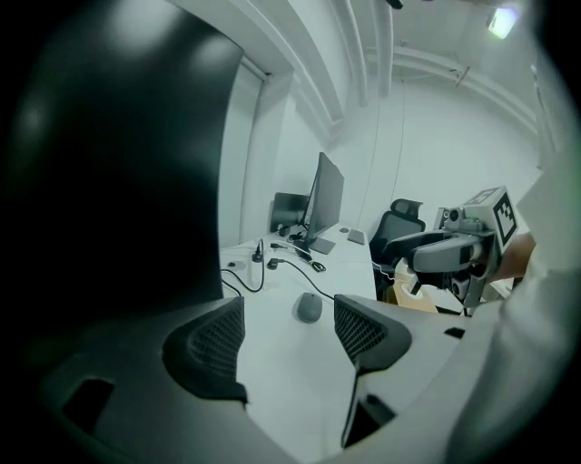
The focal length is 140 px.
**Question:** If I drew a straight line from the surface at [337, 307] to the mouse at pixel [308, 306], how long would it be, in centimeters? Tell me briefly.
**Answer:** Around 25.7 centimetres, point to point.

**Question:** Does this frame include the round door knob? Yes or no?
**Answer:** No

